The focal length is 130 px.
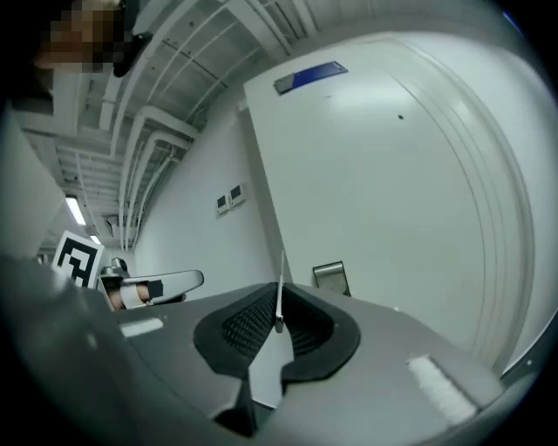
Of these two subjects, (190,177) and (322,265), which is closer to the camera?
(322,265)

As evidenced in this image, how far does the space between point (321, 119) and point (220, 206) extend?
573 mm

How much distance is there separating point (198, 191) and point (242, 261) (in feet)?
1.839

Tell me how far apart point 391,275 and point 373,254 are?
0.066m

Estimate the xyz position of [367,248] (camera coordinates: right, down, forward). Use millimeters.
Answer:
(195, 65, 267)

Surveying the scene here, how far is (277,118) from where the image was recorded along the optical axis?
37.3 centimetres

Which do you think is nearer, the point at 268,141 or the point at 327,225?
the point at 327,225

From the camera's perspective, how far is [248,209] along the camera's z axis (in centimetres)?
53.9

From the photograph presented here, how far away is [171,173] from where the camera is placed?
1064mm

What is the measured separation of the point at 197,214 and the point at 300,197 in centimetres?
70.6

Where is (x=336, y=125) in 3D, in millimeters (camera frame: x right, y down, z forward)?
(154, -269, 306)

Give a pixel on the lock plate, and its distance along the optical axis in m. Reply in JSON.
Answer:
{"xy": [330, 278], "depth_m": 0.287}

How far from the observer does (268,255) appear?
0.479 metres

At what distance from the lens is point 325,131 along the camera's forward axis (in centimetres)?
31.7

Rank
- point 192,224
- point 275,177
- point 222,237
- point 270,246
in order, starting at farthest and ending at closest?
point 192,224, point 222,237, point 270,246, point 275,177

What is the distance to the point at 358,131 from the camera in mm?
285

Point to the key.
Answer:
[279,292]

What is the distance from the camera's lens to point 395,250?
0.793 ft

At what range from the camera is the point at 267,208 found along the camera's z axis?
491mm
